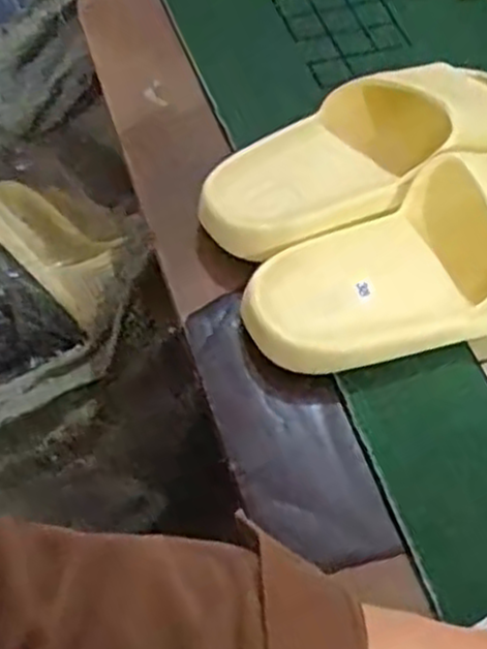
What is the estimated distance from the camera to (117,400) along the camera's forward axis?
0.682 metres

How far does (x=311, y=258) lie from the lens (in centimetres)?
46.9

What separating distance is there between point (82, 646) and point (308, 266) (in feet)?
0.849

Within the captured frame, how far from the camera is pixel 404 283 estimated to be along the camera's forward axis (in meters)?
0.459

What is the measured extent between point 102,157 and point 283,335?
64.2cm

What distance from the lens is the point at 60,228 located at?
83.1 centimetres

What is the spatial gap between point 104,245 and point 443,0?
39.5cm

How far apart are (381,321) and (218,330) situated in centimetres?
9.5

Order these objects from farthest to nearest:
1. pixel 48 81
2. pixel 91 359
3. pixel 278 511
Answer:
1. pixel 48 81
2. pixel 91 359
3. pixel 278 511

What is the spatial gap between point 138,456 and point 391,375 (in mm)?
323

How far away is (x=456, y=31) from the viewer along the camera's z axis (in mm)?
698

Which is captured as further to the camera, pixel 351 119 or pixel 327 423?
pixel 351 119

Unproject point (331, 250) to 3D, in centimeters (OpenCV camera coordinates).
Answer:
(5.3, -4.4, 47.3)

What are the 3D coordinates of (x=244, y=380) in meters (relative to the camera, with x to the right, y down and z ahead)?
(0.001, 0.031, 0.445)

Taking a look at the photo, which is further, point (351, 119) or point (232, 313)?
point (351, 119)

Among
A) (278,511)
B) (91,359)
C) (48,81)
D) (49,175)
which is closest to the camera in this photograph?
(278,511)

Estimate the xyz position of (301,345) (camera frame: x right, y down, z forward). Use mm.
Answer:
(32, 12, 441)

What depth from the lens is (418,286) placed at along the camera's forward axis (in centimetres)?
45.8

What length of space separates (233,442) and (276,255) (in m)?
0.112

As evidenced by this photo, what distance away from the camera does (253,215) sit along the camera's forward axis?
1.580 feet

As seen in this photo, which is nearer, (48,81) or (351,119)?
(351,119)

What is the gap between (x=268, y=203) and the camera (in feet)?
1.586

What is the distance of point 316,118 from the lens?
53.2 cm
